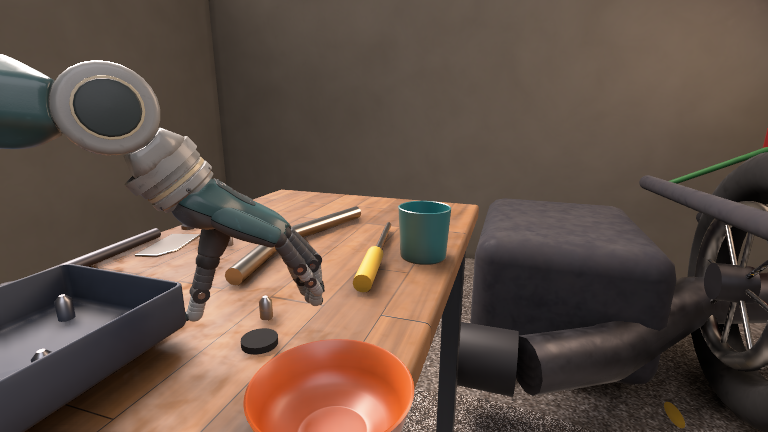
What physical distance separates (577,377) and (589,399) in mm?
317

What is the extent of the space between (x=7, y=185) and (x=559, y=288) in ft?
7.758

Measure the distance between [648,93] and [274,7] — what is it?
236.1 cm

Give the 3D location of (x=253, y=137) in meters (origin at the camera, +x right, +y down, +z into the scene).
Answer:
(-0.977, -0.588, 3.042)

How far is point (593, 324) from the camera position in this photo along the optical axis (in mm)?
1380

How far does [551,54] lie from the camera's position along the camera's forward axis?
2.309 metres

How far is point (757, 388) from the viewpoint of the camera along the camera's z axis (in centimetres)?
118.6

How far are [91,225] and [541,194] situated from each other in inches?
102.06

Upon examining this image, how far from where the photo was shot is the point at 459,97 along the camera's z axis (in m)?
2.520

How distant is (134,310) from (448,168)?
7.856ft

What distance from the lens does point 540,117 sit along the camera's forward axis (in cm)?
240.8

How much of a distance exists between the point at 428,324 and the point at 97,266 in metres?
0.550

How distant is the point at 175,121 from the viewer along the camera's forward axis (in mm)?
2691

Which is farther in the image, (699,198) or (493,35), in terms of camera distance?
(493,35)

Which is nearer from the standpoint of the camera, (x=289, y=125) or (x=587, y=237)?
(x=587, y=237)

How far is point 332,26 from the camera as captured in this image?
2651 mm

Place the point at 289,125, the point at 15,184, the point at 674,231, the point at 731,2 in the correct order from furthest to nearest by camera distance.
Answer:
the point at 289,125 > the point at 674,231 > the point at 731,2 > the point at 15,184

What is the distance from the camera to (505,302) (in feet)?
4.775

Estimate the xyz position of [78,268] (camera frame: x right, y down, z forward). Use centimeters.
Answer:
(-36.5, 6.3, 48.5)

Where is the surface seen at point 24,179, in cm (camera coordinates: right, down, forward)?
(-167.1, -17.0, 188.8)

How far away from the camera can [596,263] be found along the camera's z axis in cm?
133.7

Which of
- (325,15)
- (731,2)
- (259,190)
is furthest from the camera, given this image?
(259,190)
